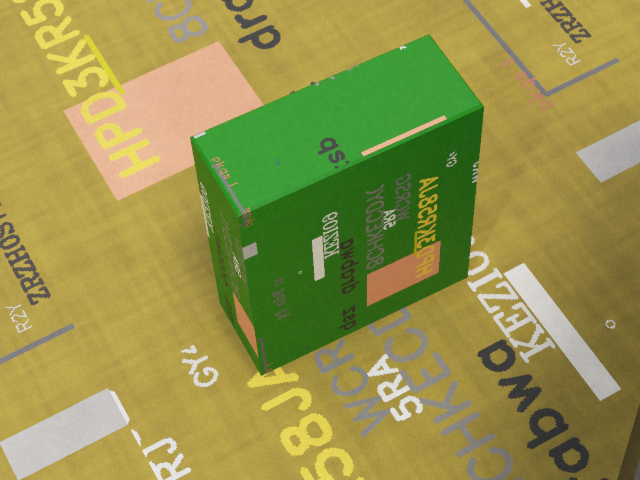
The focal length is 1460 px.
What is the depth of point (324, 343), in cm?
45.7
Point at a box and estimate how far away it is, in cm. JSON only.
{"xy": [341, 200], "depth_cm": 39.7}
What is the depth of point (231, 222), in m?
0.390
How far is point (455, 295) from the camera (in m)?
0.468
